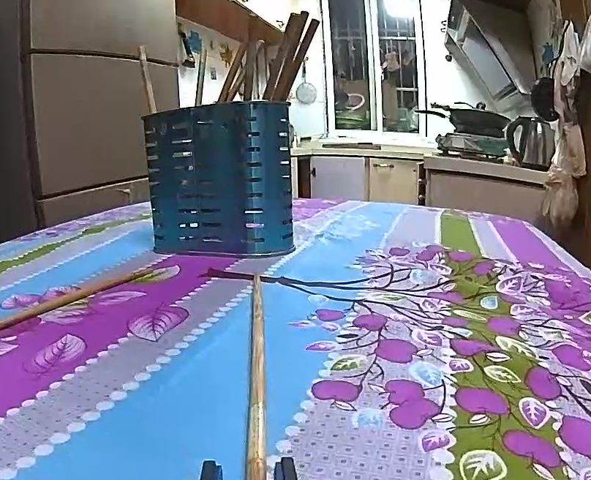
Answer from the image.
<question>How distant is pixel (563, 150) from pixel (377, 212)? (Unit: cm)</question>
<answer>98.7</answer>
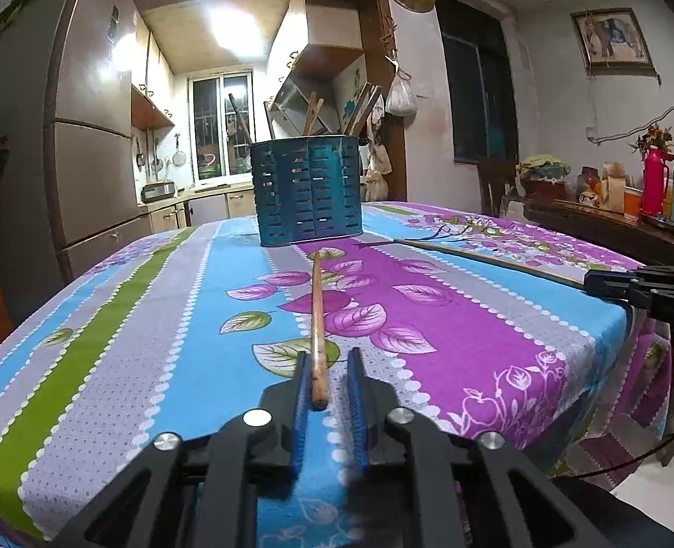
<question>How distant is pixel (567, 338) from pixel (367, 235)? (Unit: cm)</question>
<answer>29.7</answer>
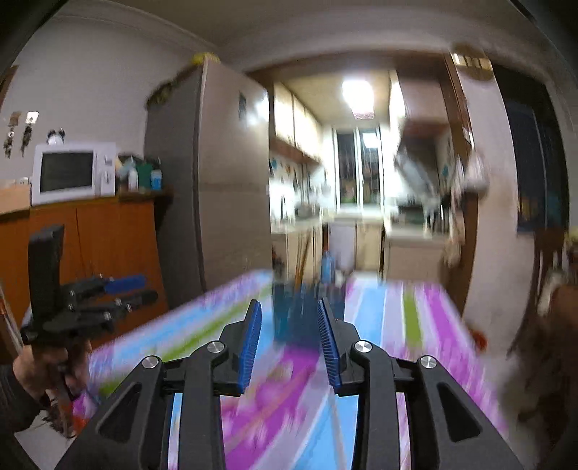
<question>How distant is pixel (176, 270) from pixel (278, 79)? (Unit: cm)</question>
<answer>162.1</answer>
